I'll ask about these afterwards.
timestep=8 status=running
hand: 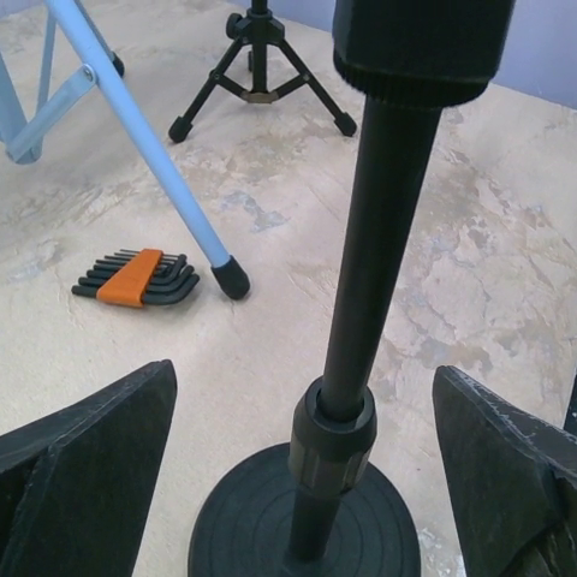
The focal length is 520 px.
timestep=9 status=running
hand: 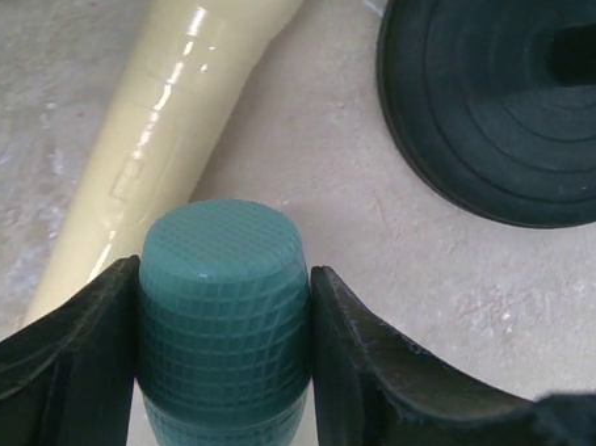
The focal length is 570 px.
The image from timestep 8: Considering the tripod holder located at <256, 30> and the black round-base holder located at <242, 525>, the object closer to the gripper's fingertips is the black round-base holder.
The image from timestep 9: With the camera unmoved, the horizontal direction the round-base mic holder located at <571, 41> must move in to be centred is left.
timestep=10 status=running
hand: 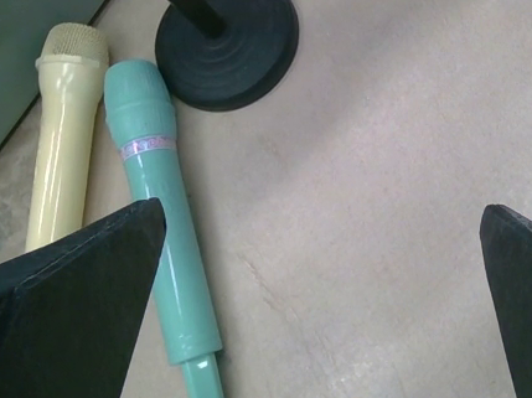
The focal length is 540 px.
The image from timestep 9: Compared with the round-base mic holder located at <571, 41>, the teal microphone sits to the left in the photo.
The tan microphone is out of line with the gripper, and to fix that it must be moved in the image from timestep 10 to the right.
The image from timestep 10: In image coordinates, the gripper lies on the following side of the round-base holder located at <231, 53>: right.
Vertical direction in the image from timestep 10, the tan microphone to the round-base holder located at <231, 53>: up.
